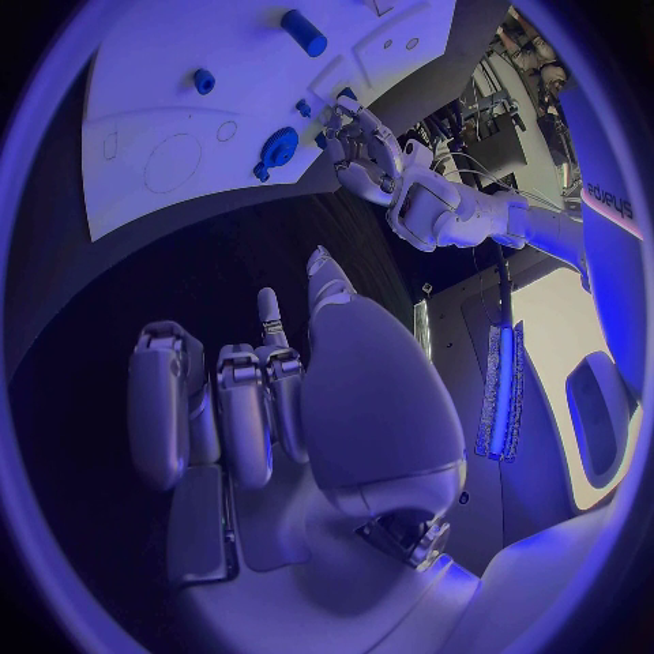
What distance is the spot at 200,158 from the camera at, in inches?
5.5 inches
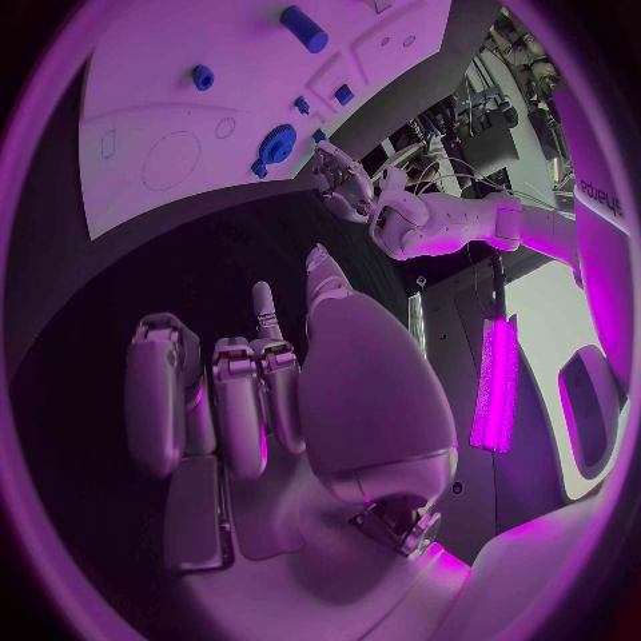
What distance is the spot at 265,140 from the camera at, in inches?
7.6 inches
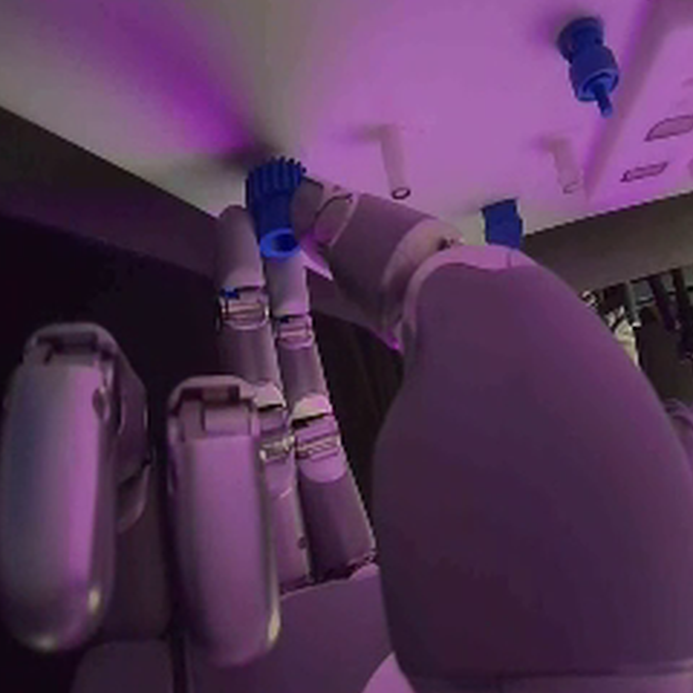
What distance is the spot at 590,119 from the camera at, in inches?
4.7 inches
